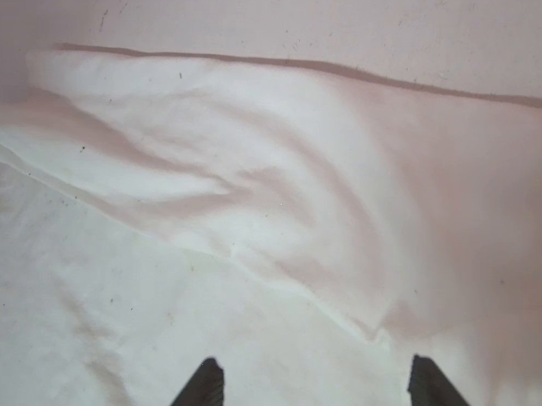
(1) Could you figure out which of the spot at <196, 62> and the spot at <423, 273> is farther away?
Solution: the spot at <196, 62>
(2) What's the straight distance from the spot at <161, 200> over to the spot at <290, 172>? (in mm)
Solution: ~105 millimeters
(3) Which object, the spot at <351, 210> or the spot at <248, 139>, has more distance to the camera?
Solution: the spot at <248, 139>
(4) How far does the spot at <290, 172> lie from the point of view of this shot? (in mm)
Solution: ~216 millimeters
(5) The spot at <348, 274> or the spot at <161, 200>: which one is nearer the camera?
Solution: the spot at <348, 274>
